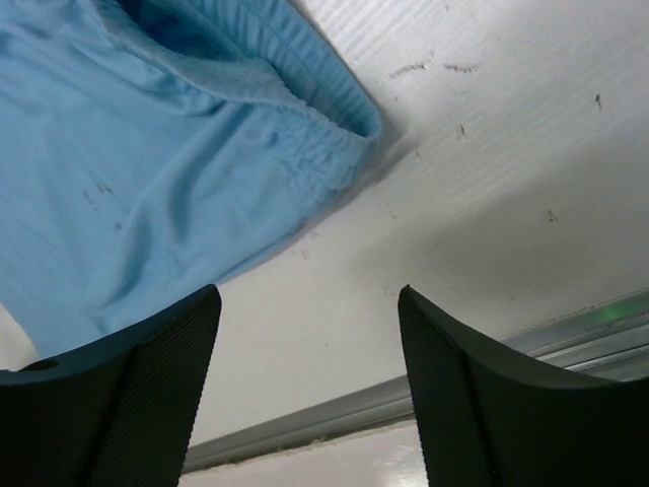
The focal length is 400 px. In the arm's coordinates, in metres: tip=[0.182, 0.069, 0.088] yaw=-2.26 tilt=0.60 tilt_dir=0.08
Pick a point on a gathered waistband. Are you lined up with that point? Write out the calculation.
Gathered waistband: pixel (304, 112)
Where the gripper would land, going straight down: (376, 219)
Gap right in the image ~ -0.026 m
Gap up in the image ~ 0.058 m
Image right, in the arm's axes = (cos(yaw), sin(yaw)) = (cos(-2.26), sin(-2.26)) = (-0.636, -0.772)
Image up, in the arm's axes = (-sin(yaw), cos(yaw)) = (0.772, -0.636)
Move = gap right * image right + gap up * image up = -0.026 * (-0.636, -0.772) + 0.058 * (0.772, -0.636) = (0.061, -0.017) m
Target = tip + move = (0.182, 0.069) + (0.061, -0.017) = (0.243, 0.052) m
Distance to move = sqrt(0.061**2 + (-0.017)**2) = 0.063 m
Lined up (within 0.02 m)? 0.063 >= 0.02, so no
